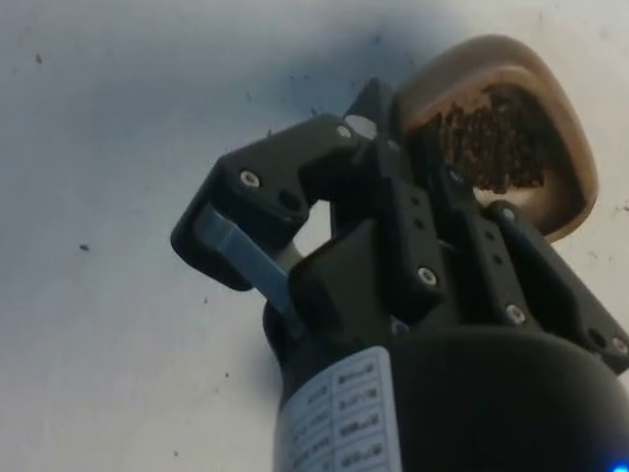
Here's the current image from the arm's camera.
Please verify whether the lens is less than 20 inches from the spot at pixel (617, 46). Yes
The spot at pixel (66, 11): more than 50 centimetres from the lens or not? No
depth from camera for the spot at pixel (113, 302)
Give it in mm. 368 millimetres
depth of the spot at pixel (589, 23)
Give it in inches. 11.9 inches
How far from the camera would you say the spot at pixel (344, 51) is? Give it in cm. 29.3 centimetres
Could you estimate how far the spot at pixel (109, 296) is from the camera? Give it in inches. 14.4 inches
